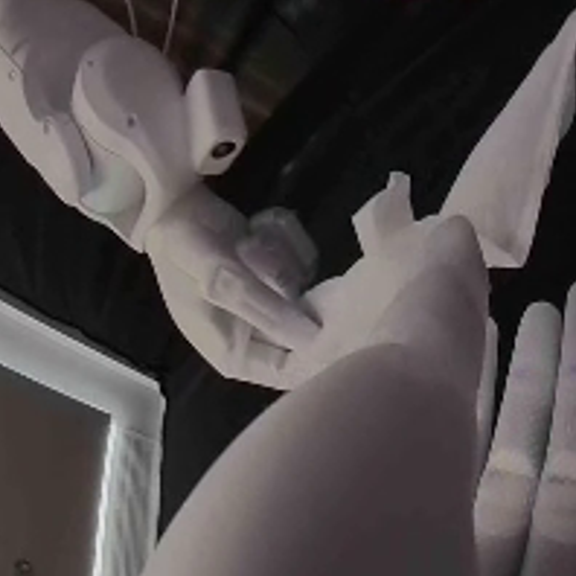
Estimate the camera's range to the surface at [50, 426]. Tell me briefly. Around 1.50 meters.
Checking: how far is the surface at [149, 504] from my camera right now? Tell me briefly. About 1.53 meters from the camera.
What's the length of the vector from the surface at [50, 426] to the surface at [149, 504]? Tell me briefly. About 0.49 meters.
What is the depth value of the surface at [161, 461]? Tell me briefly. Somewhere near 1.63 meters.
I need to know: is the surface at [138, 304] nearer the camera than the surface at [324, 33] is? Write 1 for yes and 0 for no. 0
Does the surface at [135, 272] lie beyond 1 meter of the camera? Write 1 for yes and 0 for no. 1
